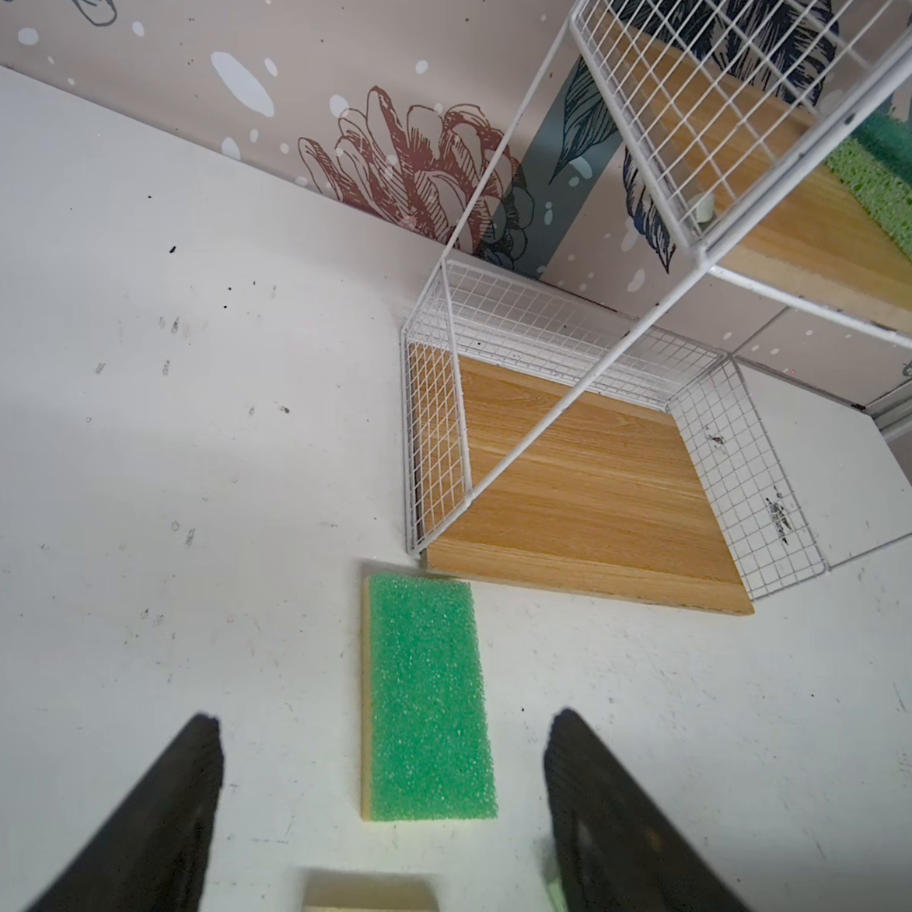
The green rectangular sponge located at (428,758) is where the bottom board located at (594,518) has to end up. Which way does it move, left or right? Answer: Left
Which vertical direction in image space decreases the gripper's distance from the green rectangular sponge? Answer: Down
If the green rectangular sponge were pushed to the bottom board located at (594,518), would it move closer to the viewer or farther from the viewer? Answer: Farther
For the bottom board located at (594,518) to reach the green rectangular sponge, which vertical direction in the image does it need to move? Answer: Down
